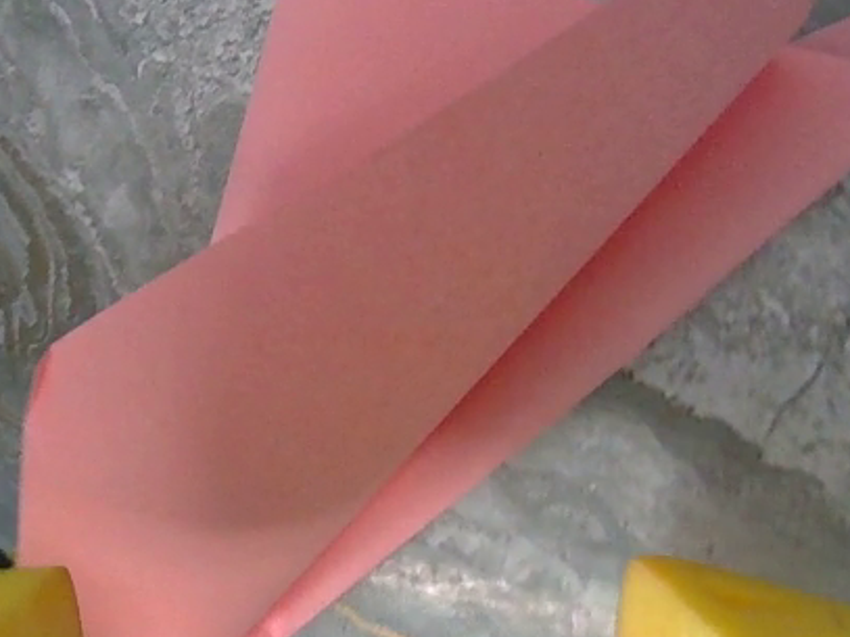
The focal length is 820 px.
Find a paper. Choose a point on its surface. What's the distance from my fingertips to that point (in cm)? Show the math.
Where the fingertips would meet: pixel (350, 602), depth ≈ 9.3 cm
Paper: pixel (456, 134), depth ≈ 7.9 cm
Ahead = object depth − fingertip depth = 7.9 − 9.3 = -1.4 cm
Right of the fingertips ≈ 1.0 cm
Down from the fingertips ≈ -5.1 cm
Total distance = √(ahead² + right² + down²) = √((-1.4)² + 1.0² + (-5.1)²) = 5.4 cm
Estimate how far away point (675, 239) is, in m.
0.09
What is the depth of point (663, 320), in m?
0.10
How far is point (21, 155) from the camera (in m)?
0.17
